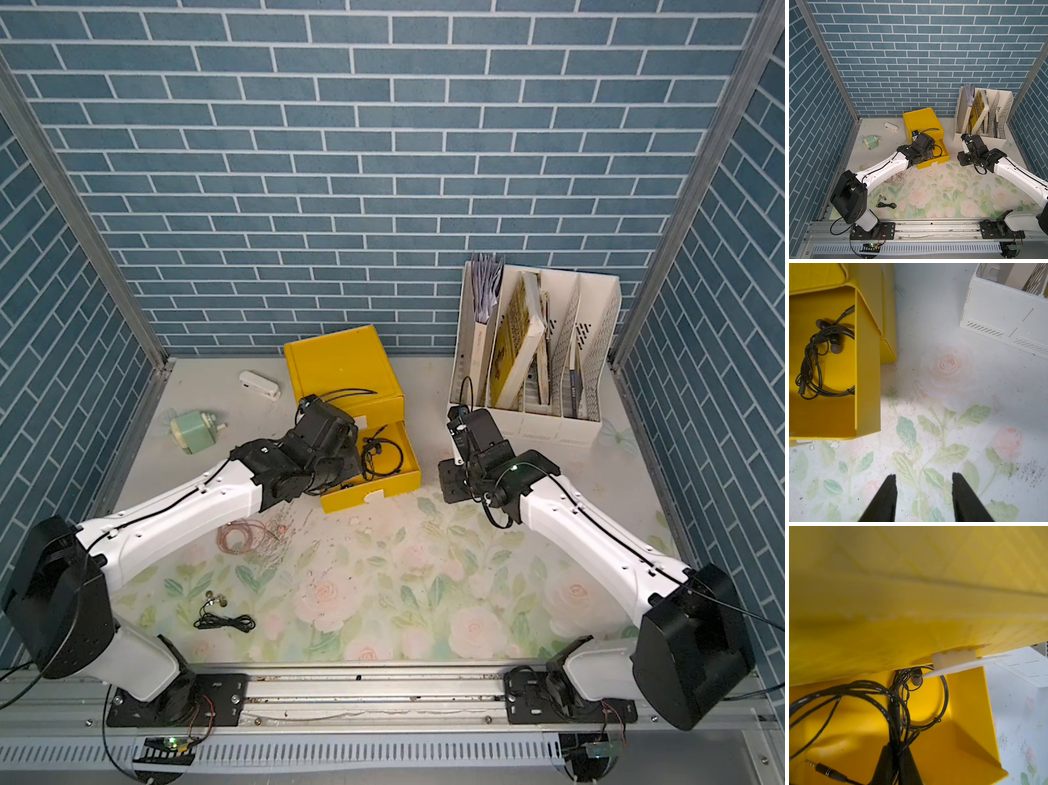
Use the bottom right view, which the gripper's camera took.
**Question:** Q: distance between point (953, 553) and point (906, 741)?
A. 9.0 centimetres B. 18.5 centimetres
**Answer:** A

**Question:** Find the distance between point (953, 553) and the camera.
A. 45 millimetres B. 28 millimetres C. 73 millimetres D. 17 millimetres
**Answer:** A

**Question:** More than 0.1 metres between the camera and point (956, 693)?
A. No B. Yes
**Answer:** B

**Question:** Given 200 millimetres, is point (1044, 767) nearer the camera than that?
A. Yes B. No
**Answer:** B

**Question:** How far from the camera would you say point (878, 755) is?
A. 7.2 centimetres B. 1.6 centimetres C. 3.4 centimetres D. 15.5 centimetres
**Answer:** D

